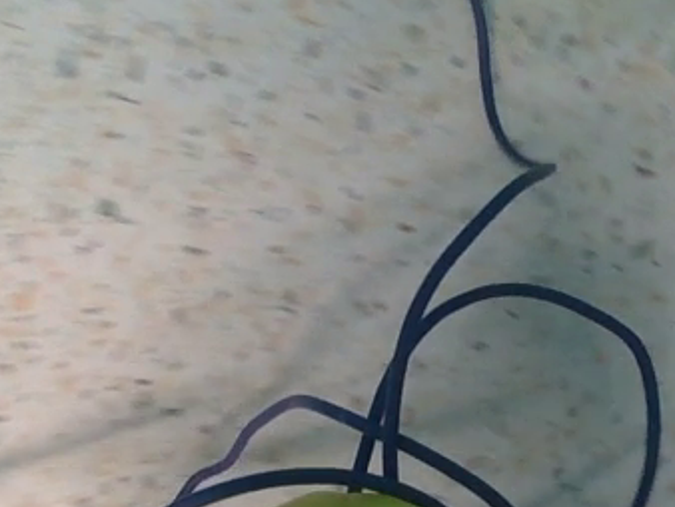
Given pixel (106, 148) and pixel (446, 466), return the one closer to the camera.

pixel (446, 466)

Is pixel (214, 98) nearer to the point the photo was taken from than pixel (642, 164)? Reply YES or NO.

NO

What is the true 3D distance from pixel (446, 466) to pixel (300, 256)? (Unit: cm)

4

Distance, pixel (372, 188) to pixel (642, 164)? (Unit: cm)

5

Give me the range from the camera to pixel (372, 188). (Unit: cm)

14

